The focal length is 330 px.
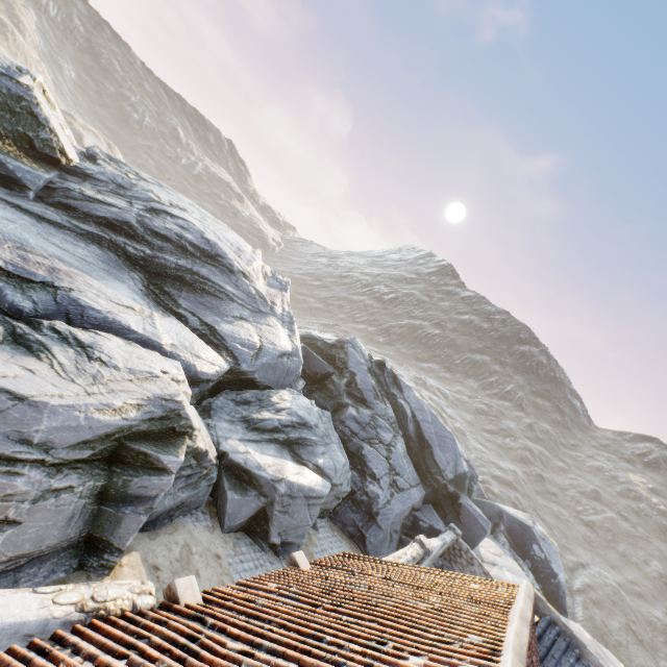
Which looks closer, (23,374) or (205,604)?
(205,604)

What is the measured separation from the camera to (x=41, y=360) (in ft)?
24.3

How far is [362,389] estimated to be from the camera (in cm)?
2097

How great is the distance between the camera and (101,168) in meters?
16.7

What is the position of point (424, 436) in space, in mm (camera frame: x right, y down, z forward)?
(5939, 6685, 21719)

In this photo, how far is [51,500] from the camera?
604cm

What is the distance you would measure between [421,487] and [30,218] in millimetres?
21299

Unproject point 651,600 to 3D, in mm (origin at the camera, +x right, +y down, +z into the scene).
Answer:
(40216, 33766, 42125)

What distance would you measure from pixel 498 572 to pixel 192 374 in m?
20.3

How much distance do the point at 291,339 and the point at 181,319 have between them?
586cm

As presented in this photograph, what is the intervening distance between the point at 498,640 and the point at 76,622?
5207 mm

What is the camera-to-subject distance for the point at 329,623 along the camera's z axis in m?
4.39

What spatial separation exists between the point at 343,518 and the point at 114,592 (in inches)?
529

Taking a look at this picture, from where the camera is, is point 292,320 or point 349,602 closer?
point 349,602

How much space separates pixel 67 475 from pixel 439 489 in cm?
1907

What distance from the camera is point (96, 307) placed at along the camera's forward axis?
10188 mm

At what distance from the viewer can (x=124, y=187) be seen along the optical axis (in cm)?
1680

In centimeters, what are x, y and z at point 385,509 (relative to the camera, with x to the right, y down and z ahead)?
(251, 855, 1623)

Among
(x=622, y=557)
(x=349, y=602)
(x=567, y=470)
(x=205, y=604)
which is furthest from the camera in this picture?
(x=567, y=470)

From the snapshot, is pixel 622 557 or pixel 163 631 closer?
pixel 163 631

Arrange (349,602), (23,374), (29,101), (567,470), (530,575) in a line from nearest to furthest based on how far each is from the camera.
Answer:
(349,602)
(23,374)
(29,101)
(530,575)
(567,470)

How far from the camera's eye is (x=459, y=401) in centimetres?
6912

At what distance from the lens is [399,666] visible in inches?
139
